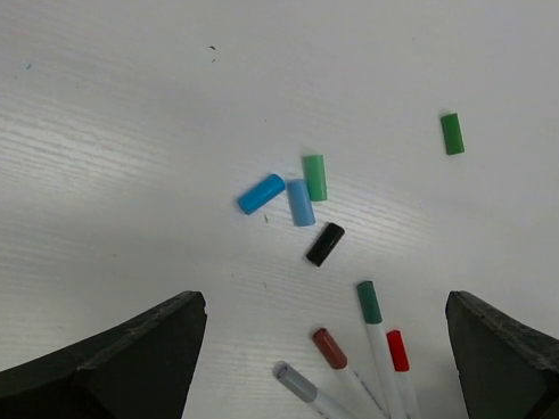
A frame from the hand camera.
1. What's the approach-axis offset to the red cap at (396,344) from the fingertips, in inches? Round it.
around 3 inches
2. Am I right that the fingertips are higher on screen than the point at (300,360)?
yes
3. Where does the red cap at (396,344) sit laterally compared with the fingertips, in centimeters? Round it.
5 centimeters to the right
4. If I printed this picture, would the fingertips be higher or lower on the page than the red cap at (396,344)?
higher
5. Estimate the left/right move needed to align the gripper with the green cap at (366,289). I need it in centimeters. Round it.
2 centimeters to the right
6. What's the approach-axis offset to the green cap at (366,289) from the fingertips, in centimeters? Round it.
around 10 centimeters
